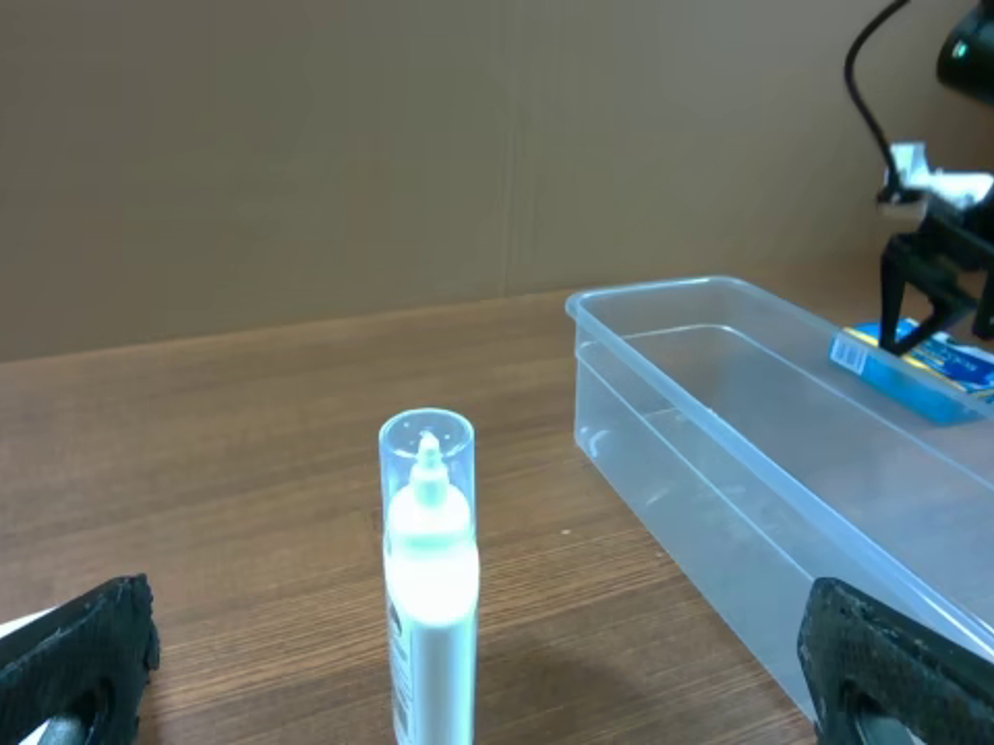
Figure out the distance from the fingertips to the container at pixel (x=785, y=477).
approx 0.190 meters
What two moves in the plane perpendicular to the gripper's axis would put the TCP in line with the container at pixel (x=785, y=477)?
0.112 meters to the right and 0.071 meters down
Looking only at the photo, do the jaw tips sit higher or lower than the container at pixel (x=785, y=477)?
lower
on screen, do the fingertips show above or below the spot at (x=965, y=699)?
above
